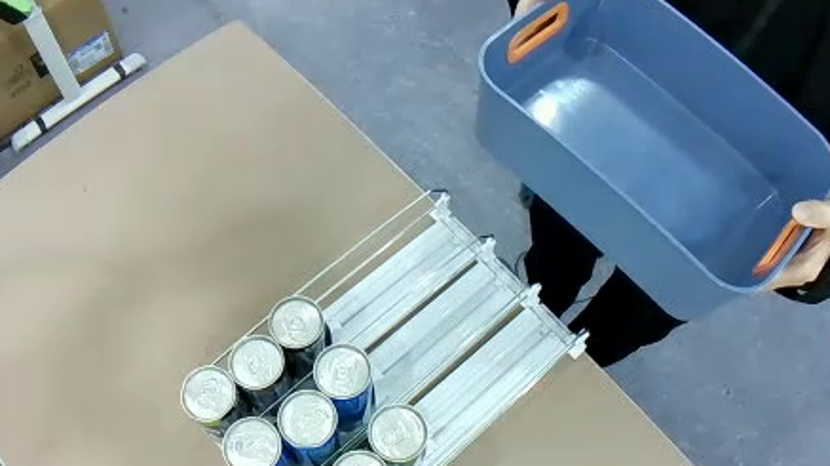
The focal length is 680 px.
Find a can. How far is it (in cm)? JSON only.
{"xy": [397, 425], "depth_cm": 58.5}
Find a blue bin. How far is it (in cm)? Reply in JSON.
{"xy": [616, 107], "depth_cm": 60.2}
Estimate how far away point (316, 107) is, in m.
0.859
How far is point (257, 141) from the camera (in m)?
0.835
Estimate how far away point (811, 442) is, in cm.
172.6
